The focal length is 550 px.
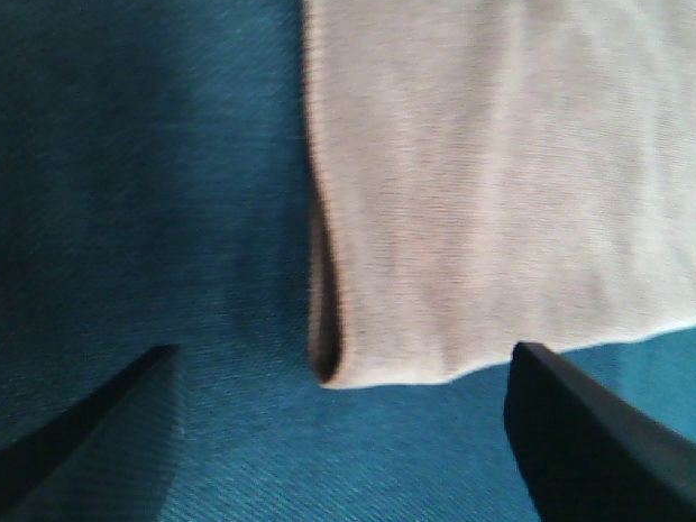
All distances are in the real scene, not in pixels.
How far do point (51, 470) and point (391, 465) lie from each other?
0.14 m

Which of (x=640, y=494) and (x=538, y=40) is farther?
(x=538, y=40)

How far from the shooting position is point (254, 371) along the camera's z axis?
160 mm

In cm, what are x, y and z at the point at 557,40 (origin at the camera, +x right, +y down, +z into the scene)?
(7.9, -8.3, 20.8)

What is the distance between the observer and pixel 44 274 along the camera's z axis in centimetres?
13.1

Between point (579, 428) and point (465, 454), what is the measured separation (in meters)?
0.12

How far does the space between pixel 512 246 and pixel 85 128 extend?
0.15 meters

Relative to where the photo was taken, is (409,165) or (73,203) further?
(409,165)

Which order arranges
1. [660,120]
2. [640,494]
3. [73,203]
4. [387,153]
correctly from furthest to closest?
[660,120] → [387,153] → [73,203] → [640,494]

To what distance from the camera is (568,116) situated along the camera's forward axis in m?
0.22

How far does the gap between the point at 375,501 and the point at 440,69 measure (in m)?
0.14

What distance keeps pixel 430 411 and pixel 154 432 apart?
0.385 feet

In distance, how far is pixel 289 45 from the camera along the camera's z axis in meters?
0.15

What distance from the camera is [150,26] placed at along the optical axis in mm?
135

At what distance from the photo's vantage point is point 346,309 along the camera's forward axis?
17.2 cm

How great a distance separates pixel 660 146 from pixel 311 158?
0.582ft

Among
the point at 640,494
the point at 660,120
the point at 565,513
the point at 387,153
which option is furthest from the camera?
the point at 660,120

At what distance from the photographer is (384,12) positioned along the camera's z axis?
6.58 inches

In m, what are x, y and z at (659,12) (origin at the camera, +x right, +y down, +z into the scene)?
(0.136, -0.108, 0.240)

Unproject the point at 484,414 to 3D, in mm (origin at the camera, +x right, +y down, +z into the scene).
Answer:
(51, 58, 212)

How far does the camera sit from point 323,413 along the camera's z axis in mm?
175

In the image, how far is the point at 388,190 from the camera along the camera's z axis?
0.17m

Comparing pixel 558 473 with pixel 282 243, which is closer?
pixel 558 473
